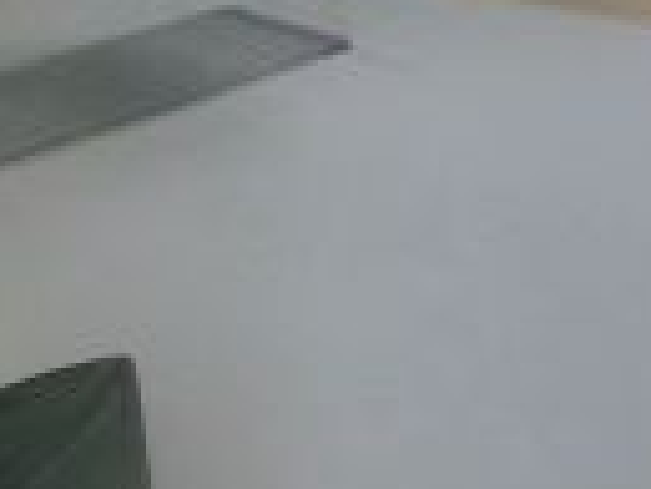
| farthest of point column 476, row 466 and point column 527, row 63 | point column 527, row 63 |
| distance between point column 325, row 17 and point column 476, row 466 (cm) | 29.3 |
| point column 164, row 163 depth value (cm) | 41.1 |
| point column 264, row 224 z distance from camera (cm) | 35.9 |
